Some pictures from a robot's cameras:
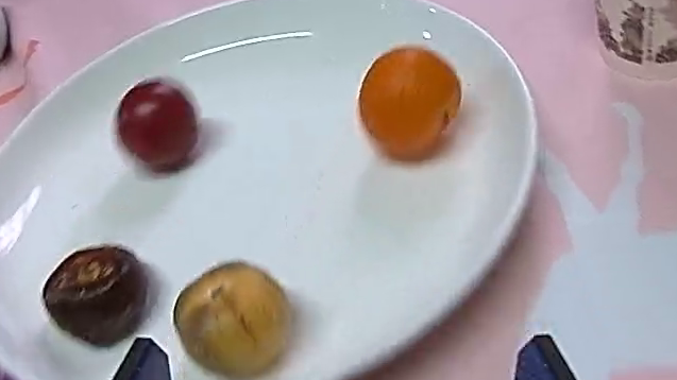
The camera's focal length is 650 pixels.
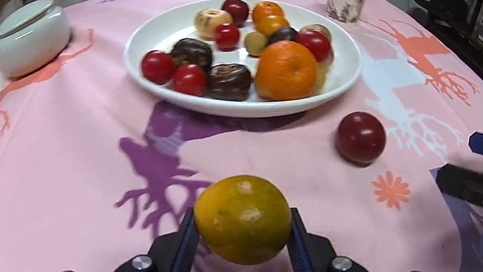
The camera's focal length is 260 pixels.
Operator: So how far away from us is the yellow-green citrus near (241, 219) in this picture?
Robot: The depth of the yellow-green citrus near (241, 219) is 93 millimeters.
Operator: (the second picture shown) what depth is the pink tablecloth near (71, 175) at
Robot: The pink tablecloth near (71, 175) sits 175 millimeters from the camera.
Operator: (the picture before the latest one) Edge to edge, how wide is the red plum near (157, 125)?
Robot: The real width of the red plum near (157, 125) is roughly 40 millimeters.
